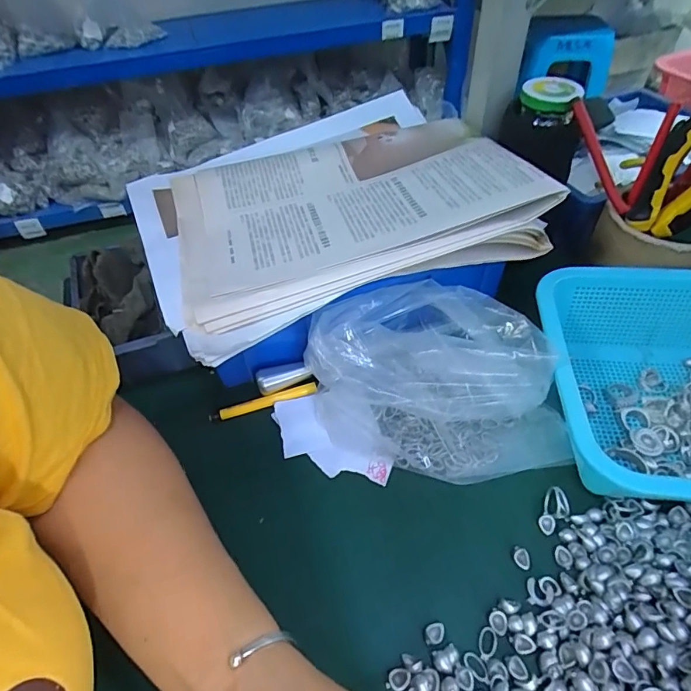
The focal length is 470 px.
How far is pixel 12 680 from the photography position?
0.168 m

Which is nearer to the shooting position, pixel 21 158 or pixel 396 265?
pixel 396 265

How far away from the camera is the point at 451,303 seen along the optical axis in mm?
366

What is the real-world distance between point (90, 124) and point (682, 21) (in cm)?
252.7

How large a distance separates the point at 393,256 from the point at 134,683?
0.970ft

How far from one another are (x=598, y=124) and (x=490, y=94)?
0.223m

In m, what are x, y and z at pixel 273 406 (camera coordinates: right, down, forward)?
(-0.060, 0.051, 0.389)

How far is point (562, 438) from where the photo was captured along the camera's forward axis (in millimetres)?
354

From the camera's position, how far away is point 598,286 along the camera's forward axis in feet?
1.240

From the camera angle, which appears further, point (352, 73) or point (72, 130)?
point (72, 130)

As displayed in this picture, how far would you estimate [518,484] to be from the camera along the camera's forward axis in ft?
1.119

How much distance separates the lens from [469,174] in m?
0.372

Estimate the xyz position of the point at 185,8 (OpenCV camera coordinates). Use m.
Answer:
(-0.773, -1.630, 2.260)

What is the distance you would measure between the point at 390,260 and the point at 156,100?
7.304 ft

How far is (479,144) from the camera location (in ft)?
1.307

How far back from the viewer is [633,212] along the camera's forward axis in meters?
0.384

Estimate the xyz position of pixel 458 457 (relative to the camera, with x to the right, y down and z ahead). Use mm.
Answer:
(85, 84, 352)

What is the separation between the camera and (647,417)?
36.1cm

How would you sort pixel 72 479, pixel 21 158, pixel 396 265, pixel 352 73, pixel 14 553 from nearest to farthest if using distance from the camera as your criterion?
pixel 14 553 → pixel 72 479 → pixel 396 265 → pixel 352 73 → pixel 21 158

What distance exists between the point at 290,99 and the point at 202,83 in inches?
14.07

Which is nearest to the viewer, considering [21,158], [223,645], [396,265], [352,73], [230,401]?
[223,645]

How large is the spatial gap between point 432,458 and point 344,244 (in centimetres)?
17.3

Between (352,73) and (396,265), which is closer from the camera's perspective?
(396,265)
